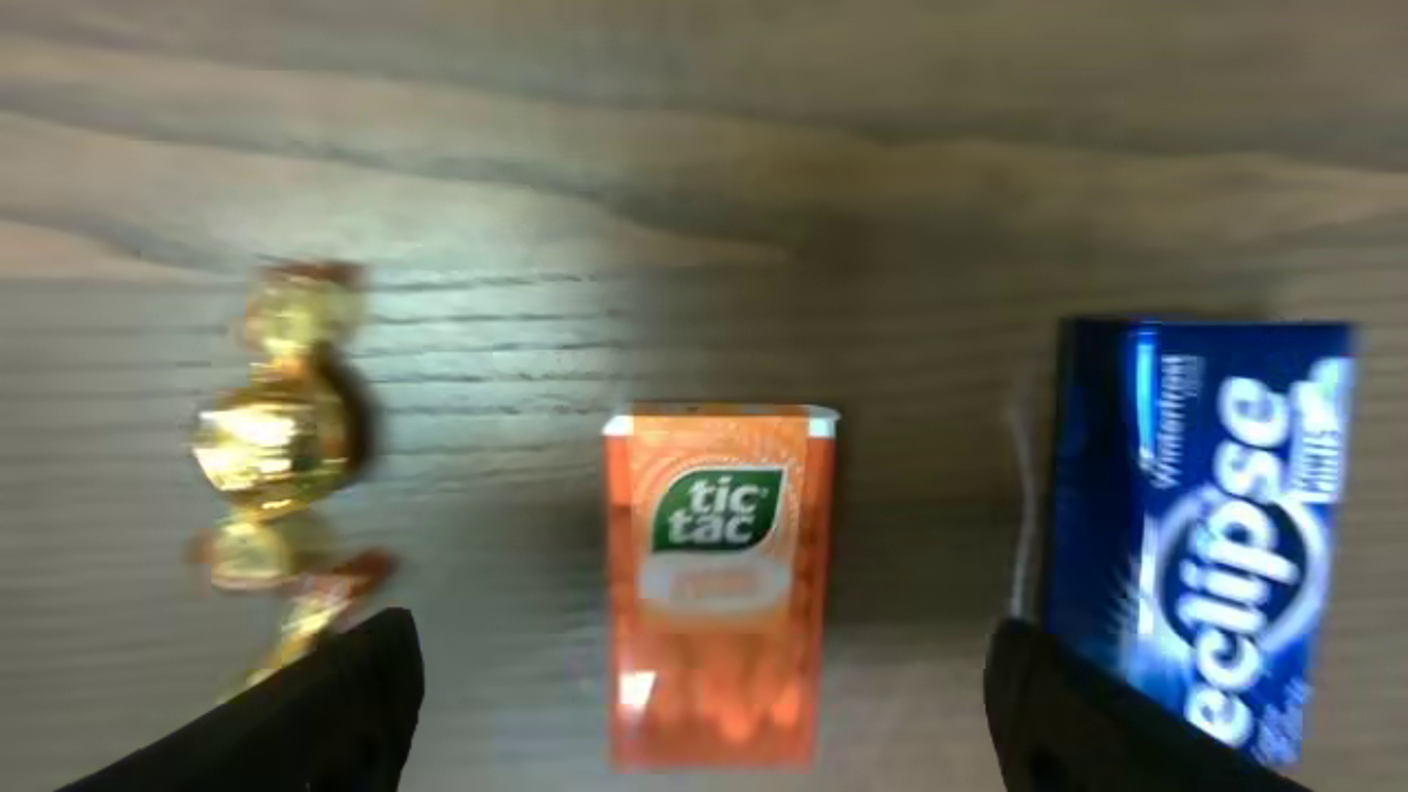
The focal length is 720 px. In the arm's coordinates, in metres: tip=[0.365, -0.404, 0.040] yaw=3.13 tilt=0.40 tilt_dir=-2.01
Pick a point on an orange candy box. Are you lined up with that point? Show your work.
Orange candy box: pixel (716, 577)
Where the gripper would land: (672, 581)
Offset right in the image ≈ 0.008 m
Offset up in the image ≈ 0.001 m
Image right, in the arm's axes = (cos(yaw), sin(yaw)) = (cos(3.13), sin(3.13)) = (-1.000, 0.012)
Image up, in the arm's axes = (-sin(yaw), cos(yaw)) = (-0.012, -1.000)
Move = offset right · image right + offset up · image up = 0.008 · (-1.000, 0.012) + 0.001 · (-0.012, -1.000) = (-0.008, -0.001) m
New position = tip + move = (0.365, -0.404) + (-0.008, -0.001) = (0.357, -0.405) m
Length of the move = √((-0.008)² + (-0.001)²) = 0.008 m
Lined up (within 0.02 m)? 0.008 < 0.02, so yes
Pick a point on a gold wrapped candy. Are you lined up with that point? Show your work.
Gold wrapped candy: pixel (276, 449)
Where the gripper would land: (672, 581)
Offset right in the image ≈ -0.068 m
Offset up in the image ≈ 0.024 m
Image right, in the arm's axes = (cos(yaw), sin(yaw)) = (cos(3.13), sin(3.13)) = (-1.000, 0.012)
Image up, in the arm's axes = (-sin(yaw), cos(yaw)) = (-0.012, -1.000)
Move = offset right · image right + offset up · image up = -0.068 · (-1.000, 0.012) + 0.024 · (-0.012, -1.000) = (0.068, -0.025) m
New position = tip + move = (0.365, -0.404) + (0.068, -0.025) = (0.433, -0.429) m
Length of the move = √(0.068² + (-0.025)²) = 0.072 m
Lined up (within 0.02 m)? 0.072 ≥ 0.02, so no
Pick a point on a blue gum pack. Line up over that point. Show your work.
Blue gum pack: pixel (1200, 553)
Where the gripper would land: (672, 581)
Offset right in the image ≈ 0.086 m
Offset up in the image ≈ 0.008 m
Image right, in the arm's axes = (cos(yaw), sin(yaw)) = (cos(3.13), sin(3.13)) = (-1.000, 0.012)
Image up, in the arm's axes = (-sin(yaw), cos(yaw)) = (-0.012, -1.000)
Move = offset right · image right + offset up · image up = 0.086 · (-1.000, 0.012) + 0.008 · (-0.012, -1.000) = (-0.086, -0.007) m
New position = tip + move = (0.365, -0.404) + (-0.086, -0.007) = (0.279, -0.411) m
Length of the move = √((-0.086)² + (-0.007)²) = 0.086 m
Lined up to begin with (within 0.02 m)? 0.086 ≥ 0.02, so no
